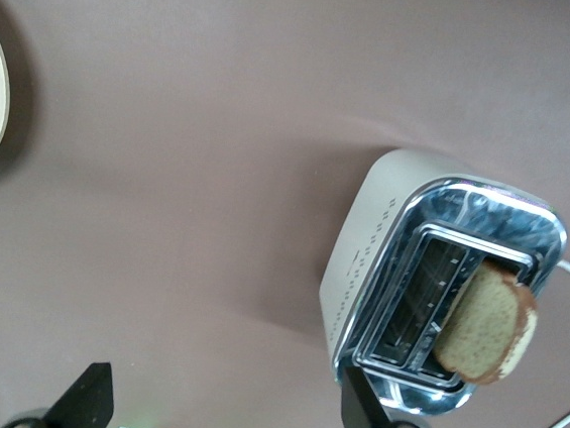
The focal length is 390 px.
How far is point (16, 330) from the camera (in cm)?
62.1
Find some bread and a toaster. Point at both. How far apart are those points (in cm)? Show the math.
Bread: pixel (483, 338), depth ~ 34.6 cm
Toaster: pixel (426, 220), depth ~ 33.5 cm
Difference across the image ~ 11.9 cm
Depth difference = 34.6 - 33.5 = 1.1 cm
Straight-line distance = sqrt(difference across the image**2 + depth difference**2) = sqrt(11.9**2 + 1.1**2) = 12.0 cm
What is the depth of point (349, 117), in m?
0.48
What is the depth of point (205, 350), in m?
0.61
